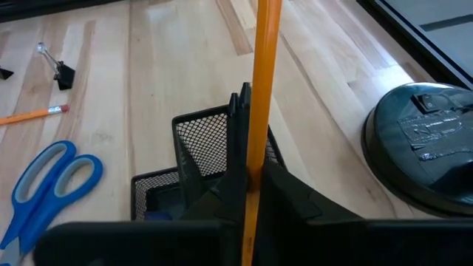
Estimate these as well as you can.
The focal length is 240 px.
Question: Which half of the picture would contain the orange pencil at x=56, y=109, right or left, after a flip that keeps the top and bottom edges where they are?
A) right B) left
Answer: A

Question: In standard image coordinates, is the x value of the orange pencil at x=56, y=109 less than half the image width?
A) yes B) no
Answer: A

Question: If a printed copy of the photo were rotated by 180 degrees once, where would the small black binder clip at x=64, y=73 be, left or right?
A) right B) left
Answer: A

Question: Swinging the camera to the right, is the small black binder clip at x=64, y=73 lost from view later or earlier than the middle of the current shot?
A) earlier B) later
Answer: A

